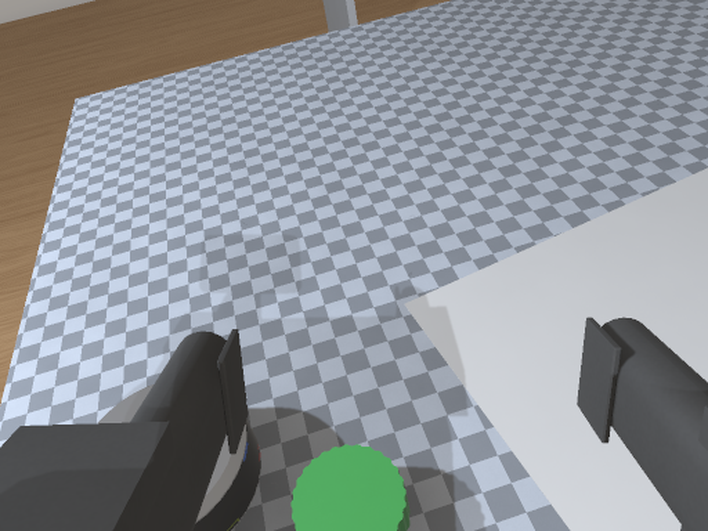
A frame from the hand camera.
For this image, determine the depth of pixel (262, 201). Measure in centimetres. About 45.9 centimetres
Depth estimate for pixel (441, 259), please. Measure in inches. About 14.9 inches
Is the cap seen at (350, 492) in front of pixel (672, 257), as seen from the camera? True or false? True
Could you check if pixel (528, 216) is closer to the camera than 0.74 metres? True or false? True
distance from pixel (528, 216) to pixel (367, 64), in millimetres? About 304 millimetres
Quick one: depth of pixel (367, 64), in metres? About 0.613 metres
